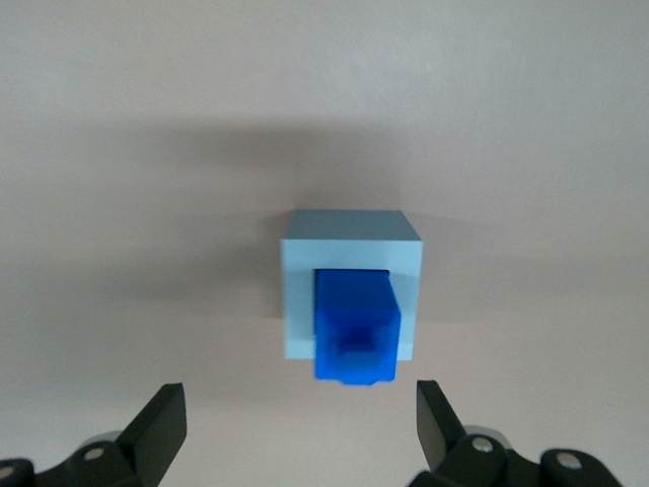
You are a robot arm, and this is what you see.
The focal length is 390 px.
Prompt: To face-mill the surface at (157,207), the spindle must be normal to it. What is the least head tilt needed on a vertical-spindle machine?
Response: approx. 0°

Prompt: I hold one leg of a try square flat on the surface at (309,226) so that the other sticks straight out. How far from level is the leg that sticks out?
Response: approx. 1°

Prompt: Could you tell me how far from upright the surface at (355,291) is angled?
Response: approx. 2°

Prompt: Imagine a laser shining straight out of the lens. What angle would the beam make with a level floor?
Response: approx. 71°

